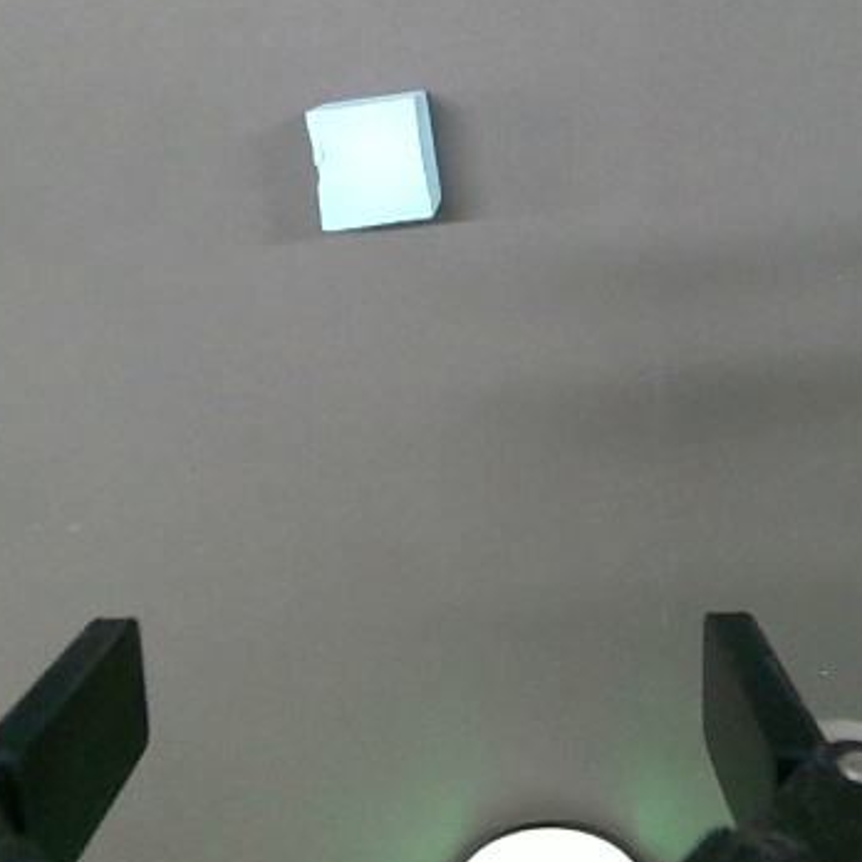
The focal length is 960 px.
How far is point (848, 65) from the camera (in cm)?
53.0
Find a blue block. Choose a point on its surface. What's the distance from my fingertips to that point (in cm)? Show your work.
Where the fingertips would meet: pixel (428, 678), depth ~ 16.4 cm
Blue block: pixel (375, 159), depth ~ 49.6 cm
Ahead = object depth - fingertip depth = 49.6 - 16.4 = 33.2 cm
Right of the fingertips ~ -4.8 cm
Down from the fingertips ~ -14.3 cm
Straight-line distance = sqrt(ahead**2 + right**2 + down**2) = sqrt(33.2**2 + (-4.8)**2 + (-14.3)**2) = 36.5 cm
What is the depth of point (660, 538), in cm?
61.5
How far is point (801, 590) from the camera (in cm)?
62.4
